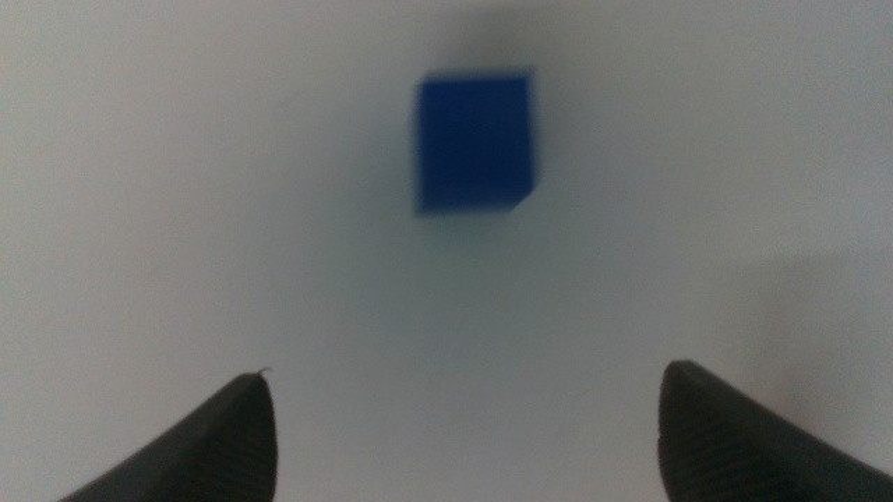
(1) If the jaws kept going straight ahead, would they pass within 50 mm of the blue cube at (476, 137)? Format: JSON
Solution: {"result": true}
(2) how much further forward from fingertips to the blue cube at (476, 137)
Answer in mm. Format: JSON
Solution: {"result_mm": 167}
